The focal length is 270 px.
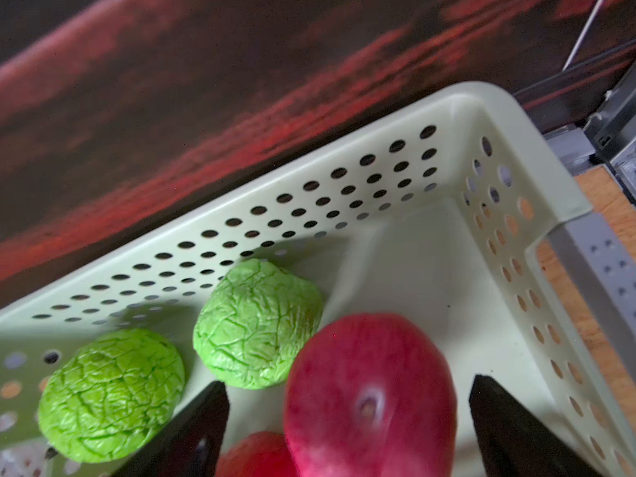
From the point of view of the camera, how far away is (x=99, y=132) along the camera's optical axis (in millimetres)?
106

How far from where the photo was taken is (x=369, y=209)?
0.531ft

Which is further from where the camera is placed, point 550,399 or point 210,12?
point 550,399

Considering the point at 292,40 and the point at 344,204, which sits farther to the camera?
the point at 344,204

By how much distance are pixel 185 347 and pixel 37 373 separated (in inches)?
2.95

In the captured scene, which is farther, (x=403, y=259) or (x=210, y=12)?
(x=403, y=259)

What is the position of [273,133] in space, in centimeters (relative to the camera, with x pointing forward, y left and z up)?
(12.2, 1.9, 4.3)

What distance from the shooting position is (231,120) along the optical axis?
11.2 cm

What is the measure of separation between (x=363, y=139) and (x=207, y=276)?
0.423 ft

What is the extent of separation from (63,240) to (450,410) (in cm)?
19.8

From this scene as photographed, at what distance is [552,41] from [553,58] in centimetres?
1.2

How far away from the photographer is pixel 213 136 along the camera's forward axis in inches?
4.63

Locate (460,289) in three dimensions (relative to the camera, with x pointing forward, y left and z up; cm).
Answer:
(15.0, -8.3, -2.7)

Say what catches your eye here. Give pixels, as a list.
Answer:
- red apple [371, 440]

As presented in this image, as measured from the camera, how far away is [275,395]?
0.174m

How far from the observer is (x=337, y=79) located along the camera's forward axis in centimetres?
10.6

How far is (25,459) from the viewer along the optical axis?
161mm

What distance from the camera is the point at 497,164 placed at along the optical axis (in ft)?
0.337
